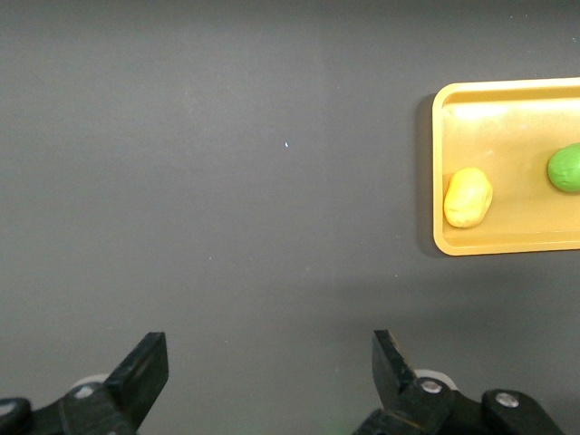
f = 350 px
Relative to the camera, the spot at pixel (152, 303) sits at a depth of 58.4 centimetres.
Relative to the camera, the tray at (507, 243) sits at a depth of 55.6 centimetres.
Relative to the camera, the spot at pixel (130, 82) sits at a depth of 54.5 centimetres.
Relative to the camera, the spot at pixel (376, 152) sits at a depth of 56.2 centimetres.
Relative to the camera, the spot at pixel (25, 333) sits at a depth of 58.6 centimetres.
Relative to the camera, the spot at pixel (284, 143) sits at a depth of 55.8 centimetres.
